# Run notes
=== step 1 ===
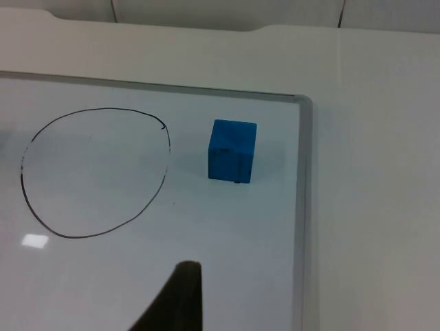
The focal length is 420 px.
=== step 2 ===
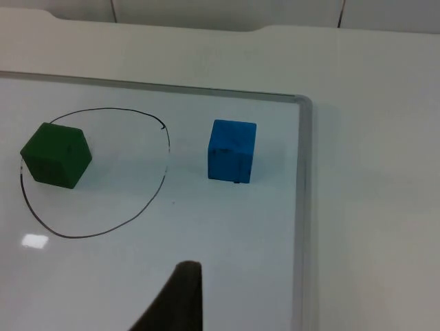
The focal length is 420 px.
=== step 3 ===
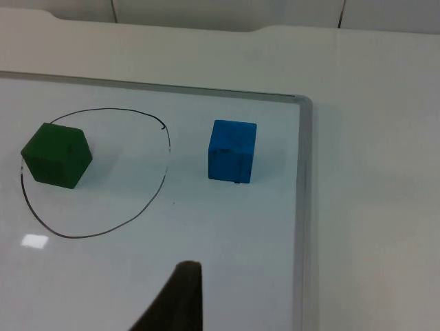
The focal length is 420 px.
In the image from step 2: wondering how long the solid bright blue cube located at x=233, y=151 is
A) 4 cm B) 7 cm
B
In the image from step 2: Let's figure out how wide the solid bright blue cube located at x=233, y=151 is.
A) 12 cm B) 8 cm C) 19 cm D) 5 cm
D
